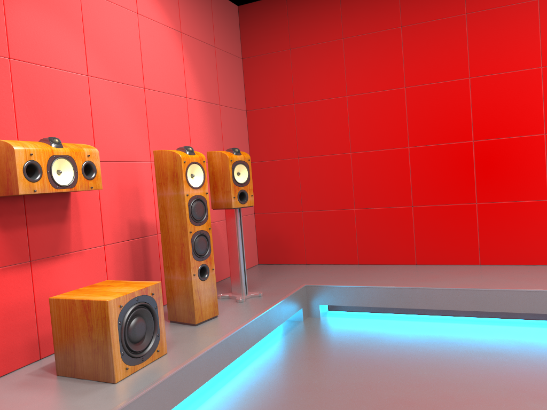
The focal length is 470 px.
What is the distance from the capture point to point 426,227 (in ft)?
13.0

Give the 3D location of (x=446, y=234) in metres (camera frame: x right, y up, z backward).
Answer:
(1.43, -0.25, -3.91)

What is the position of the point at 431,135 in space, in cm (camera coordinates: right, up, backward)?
(130, 57, -390)

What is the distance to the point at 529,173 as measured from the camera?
3.63m

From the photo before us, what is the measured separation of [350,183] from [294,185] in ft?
1.76

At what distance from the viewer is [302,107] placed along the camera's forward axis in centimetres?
434

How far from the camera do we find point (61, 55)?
8.51 ft

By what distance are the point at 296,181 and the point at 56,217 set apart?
2364 millimetres

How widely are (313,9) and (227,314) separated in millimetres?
2811

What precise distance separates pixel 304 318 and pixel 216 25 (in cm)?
260

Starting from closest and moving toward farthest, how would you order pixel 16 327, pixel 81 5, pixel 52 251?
pixel 16 327, pixel 52 251, pixel 81 5

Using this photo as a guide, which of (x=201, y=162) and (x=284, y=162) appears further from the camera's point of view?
(x=284, y=162)

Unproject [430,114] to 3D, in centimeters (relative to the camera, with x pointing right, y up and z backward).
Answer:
(129, 74, -389)

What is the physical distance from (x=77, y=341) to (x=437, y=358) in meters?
1.88

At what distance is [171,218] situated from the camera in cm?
278

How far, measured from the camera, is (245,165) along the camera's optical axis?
3.29 metres

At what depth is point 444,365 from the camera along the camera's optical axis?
8.34 ft

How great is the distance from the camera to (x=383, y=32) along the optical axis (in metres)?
3.99

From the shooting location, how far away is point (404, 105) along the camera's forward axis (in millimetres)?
3971

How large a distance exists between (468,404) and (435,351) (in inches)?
25.7

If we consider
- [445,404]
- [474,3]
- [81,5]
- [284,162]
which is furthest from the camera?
[284,162]

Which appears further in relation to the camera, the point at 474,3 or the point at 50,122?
the point at 474,3
